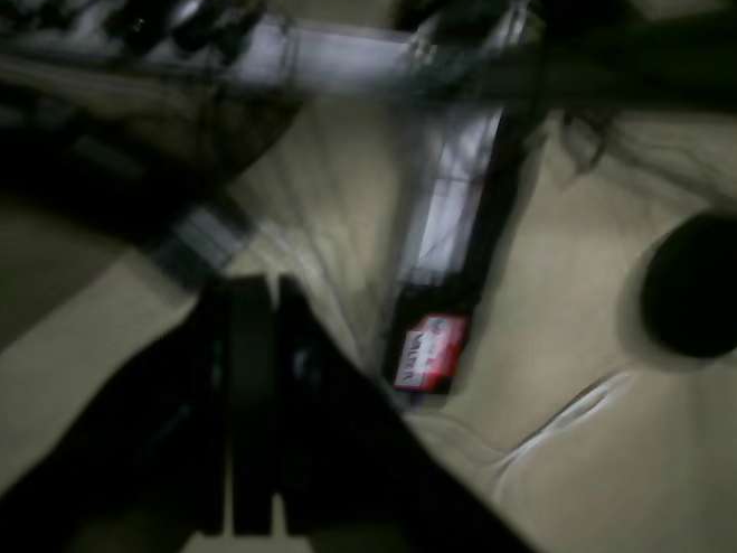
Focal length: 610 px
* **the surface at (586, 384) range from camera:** 40.1 cm
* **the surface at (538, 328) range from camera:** 38.4 cm
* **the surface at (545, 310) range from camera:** 38.3 cm
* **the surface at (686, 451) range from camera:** 42.9 cm
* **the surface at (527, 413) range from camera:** 39.5 cm
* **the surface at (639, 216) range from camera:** 38.4 cm
